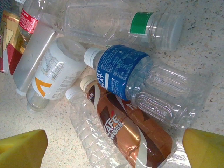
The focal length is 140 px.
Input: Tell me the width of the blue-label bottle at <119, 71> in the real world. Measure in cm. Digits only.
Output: 5.7
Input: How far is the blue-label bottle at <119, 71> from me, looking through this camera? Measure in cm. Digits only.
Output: 15.2
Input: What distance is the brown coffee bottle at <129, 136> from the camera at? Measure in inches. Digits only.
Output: 6.1
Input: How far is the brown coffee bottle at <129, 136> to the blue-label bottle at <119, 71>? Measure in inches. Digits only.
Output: 2.9
